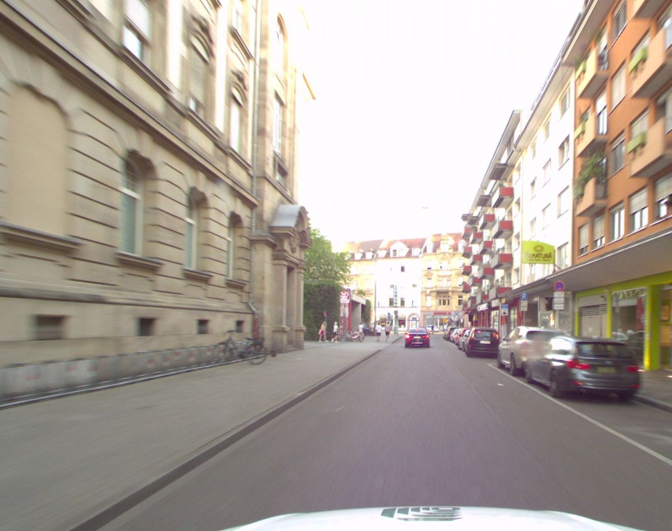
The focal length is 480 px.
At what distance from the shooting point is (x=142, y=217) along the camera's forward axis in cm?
1496

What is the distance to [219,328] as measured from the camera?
18.2 meters

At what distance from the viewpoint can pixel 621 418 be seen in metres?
7.72

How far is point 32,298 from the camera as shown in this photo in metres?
10.0

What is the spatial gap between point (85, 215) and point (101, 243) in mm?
777

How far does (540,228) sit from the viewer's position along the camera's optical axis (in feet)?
103

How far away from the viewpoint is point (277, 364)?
57.8 feet

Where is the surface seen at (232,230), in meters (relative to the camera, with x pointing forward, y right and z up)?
(21.67, -4.15, 1.34)

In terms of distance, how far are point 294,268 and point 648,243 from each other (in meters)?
17.6

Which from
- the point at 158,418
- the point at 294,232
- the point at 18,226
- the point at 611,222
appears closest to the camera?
the point at 158,418

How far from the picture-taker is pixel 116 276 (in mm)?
12981

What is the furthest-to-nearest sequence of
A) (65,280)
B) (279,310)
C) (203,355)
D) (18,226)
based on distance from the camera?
(279,310), (203,355), (65,280), (18,226)

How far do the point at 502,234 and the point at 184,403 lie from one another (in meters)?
36.7

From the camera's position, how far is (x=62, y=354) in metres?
10.7

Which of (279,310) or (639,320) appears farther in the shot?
(279,310)

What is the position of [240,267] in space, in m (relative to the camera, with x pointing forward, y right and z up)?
(21.51, -3.86, -0.20)

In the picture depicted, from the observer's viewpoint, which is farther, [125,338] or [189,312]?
[189,312]

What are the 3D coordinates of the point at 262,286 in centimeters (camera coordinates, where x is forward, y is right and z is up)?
(2215, -306, -100)

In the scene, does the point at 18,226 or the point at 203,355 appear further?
the point at 203,355

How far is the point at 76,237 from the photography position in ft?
38.3

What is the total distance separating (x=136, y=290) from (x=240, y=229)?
27.4ft

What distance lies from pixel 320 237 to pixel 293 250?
33888mm

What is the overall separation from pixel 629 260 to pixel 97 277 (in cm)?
1509
